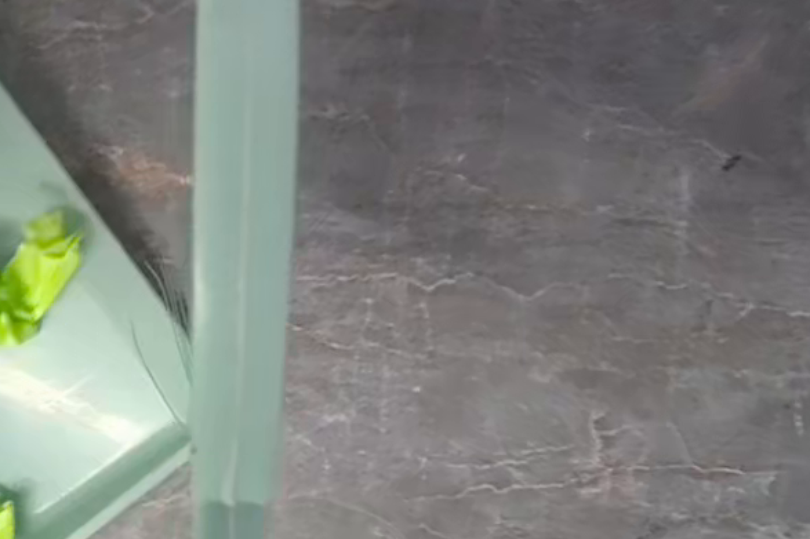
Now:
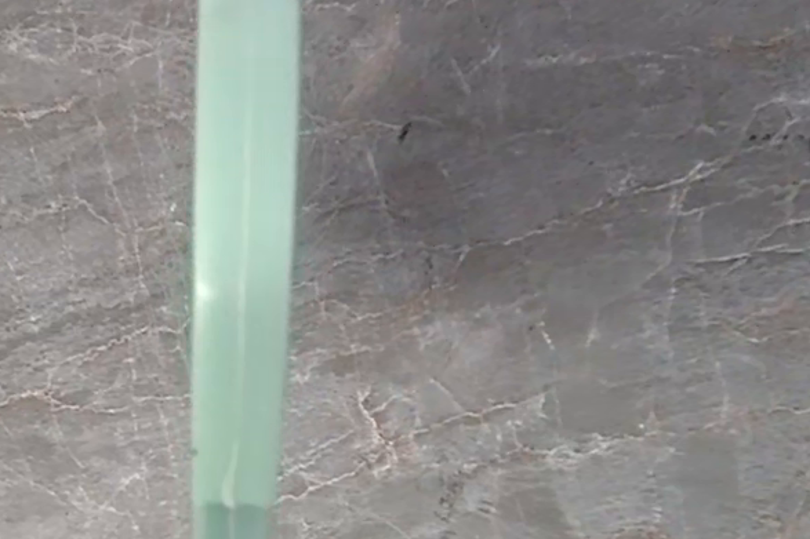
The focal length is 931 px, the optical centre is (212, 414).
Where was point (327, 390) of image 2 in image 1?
[562, 398]
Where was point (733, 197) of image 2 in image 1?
out of view
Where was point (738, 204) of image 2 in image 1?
out of view
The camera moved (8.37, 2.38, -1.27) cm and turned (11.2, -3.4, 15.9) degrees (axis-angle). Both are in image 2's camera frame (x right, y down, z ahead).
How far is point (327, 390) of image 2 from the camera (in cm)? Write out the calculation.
Same point in image 1: (562, 398)
Lens distortion: small
Corrected for the turn = (562, 398) rotated by (-11.2, 3.4, -15.9) degrees = (635, 474)
Disparity in x = 635 - 327 = 308 px
Pixels from centre = 635 - 212 = 423 px
Depth = (focal length * move right - pixels from centre * move ahead) / disparity = (931 * 8.37 - 423 * (-1.27)) / 308 = (7792.47 - (-537.21)) / 308 = 8329.68 / 308 = 27.0 cm
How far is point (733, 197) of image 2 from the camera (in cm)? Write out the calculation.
Same point in image 1: out of view, so can't triangulate
Depth by eye ≈ 24.8 cm
